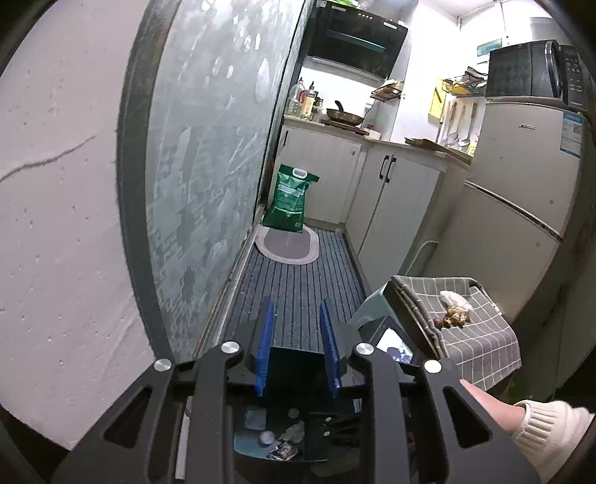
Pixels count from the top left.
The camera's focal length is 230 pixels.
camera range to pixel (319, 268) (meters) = 1.2
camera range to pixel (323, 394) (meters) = 0.4
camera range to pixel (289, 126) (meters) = 1.3
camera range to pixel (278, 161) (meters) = 1.4
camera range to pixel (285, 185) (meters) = 1.4
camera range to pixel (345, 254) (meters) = 1.4
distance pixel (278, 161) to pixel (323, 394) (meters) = 1.4
